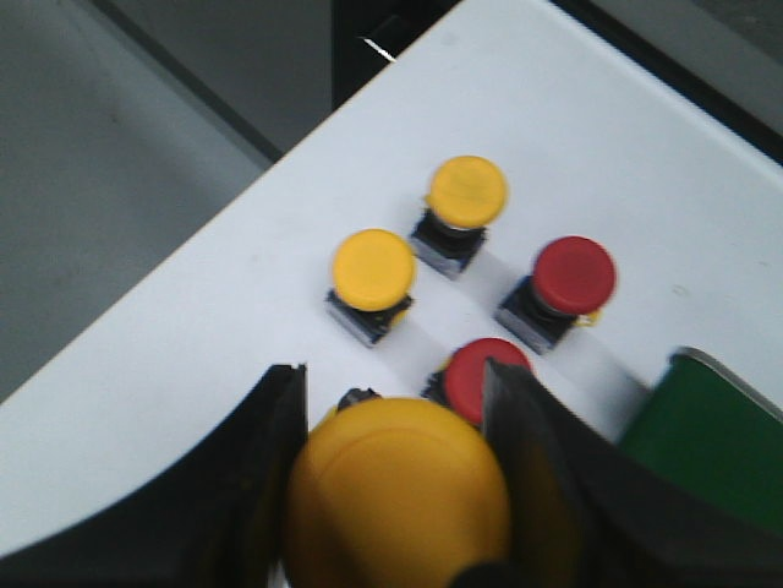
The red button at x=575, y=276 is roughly 0.037 m across.
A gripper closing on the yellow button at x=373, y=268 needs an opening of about 0.036 m.
